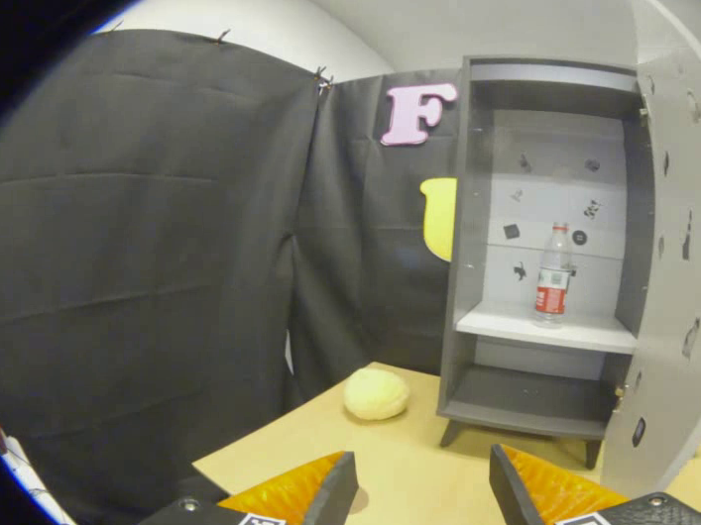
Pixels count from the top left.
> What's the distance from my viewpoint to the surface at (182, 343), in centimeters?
94.6 centimeters.
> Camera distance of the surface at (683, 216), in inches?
9.0 inches.
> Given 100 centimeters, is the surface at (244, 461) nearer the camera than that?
Yes.
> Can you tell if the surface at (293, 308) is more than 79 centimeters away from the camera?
Yes.
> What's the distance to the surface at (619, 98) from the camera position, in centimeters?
39.4 centimeters.
